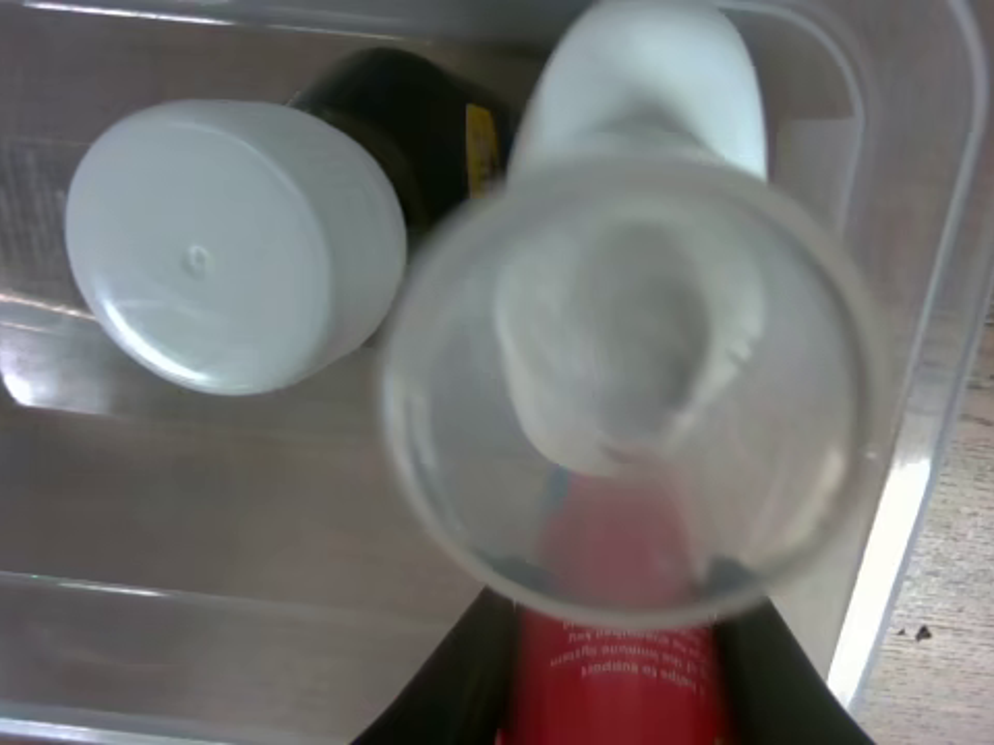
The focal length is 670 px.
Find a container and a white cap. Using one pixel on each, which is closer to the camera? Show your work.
Container: at (199, 590), depth ~ 22.8 cm
White cap: at (235, 218), depth ~ 6.5 cm
Comparison: 6.5 < 22.8
Closer: white cap
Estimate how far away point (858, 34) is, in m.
0.161
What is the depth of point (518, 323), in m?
0.074
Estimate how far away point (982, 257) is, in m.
0.177
